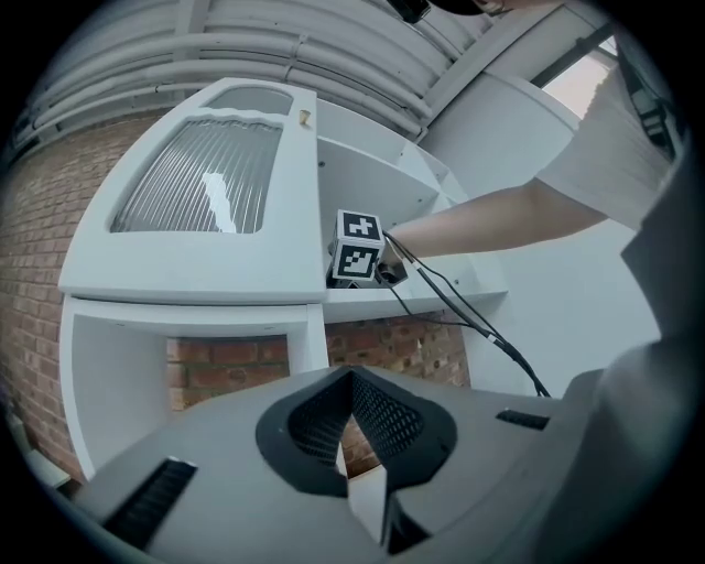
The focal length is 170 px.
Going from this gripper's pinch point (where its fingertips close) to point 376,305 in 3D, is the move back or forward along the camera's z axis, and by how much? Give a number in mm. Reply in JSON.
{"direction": "forward", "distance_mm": 122}

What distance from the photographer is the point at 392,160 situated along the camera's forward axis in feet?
2.02

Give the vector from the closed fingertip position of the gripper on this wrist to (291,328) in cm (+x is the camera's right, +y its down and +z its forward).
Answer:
(-7.3, -0.3, 5.9)

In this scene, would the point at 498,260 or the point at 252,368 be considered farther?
the point at 498,260

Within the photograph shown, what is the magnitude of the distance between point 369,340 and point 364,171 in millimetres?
490

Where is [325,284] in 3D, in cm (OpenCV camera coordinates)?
(-2.5, 0.3, 15.2)

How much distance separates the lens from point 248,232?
0.14m

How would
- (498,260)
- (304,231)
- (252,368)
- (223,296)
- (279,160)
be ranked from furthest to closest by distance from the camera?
(498,260), (252,368), (279,160), (304,231), (223,296)

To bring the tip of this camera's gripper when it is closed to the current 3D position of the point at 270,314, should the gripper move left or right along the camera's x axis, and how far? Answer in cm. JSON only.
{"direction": "left", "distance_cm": 8.0}

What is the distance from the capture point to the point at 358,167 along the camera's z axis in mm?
346

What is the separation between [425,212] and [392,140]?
0.34m

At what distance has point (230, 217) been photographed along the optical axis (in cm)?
13.7

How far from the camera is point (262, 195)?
158 mm

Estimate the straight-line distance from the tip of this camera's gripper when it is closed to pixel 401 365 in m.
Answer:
0.53

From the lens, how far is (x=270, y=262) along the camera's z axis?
0.446ft

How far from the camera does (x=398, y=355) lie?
55.8cm

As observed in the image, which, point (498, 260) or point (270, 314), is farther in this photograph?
point (498, 260)

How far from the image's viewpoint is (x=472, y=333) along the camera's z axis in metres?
0.61

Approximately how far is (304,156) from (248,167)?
8.0 cm

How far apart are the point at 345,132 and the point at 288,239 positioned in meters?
0.61

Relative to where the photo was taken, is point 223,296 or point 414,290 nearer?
point 223,296

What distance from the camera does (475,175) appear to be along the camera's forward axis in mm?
820

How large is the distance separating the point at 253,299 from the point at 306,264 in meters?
0.06

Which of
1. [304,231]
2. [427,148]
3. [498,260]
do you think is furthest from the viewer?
[427,148]

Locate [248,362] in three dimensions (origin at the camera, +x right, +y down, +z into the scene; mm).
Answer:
(-255, 201, 347)

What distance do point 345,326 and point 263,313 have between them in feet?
1.28

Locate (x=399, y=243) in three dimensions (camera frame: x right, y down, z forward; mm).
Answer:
(74, -60, 254)
